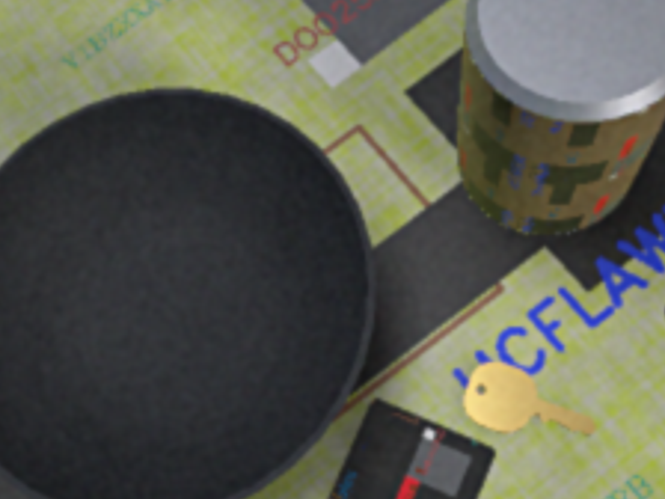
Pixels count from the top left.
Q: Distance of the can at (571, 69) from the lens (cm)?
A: 28.7 centimeters
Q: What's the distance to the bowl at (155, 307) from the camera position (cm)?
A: 38.9 centimeters
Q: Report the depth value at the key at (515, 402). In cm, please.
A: 36.0 centimeters
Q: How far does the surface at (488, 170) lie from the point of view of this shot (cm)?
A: 34.8 centimeters
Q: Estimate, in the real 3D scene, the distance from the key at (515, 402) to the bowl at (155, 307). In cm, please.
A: 15.6 centimeters
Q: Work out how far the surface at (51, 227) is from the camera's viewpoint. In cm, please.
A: 38.7 centimeters
